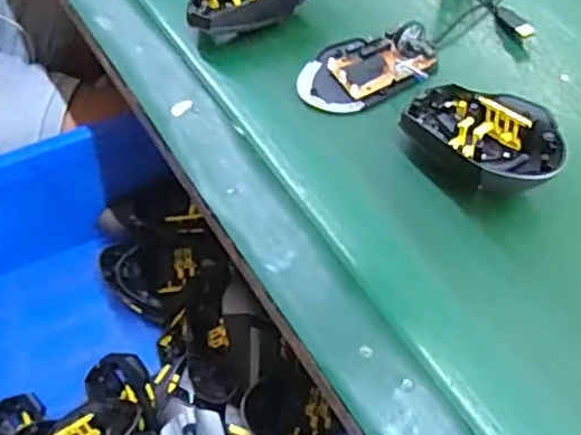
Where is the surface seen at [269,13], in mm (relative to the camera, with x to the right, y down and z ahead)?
(-16, -164, 541)

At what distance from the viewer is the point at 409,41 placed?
510 mm

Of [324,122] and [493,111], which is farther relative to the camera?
[324,122]

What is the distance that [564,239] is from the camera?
0.427 metres

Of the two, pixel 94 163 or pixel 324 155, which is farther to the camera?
pixel 94 163

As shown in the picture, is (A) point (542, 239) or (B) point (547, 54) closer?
(A) point (542, 239)

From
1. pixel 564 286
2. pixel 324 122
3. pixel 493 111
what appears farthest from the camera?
pixel 324 122

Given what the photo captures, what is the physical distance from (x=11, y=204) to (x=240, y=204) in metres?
0.437

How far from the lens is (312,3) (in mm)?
584

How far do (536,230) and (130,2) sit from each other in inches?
15.70

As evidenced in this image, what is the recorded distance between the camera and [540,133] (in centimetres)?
42.6

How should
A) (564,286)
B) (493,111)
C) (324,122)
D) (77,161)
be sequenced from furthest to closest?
(77,161) > (324,122) > (493,111) > (564,286)

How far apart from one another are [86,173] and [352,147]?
410 millimetres

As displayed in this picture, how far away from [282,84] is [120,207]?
339 millimetres

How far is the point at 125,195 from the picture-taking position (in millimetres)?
788

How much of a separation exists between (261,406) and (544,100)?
351 mm

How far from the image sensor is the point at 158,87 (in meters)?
0.535

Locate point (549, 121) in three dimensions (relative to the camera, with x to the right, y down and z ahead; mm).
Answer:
(171, -64, 427)

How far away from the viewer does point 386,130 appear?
48.9 cm

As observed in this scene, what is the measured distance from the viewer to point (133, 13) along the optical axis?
593 mm

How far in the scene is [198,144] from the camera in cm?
49.8

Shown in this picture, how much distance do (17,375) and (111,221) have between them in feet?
0.653

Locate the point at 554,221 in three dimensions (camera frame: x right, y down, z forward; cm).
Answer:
(17.8, 0.3, 43.4)
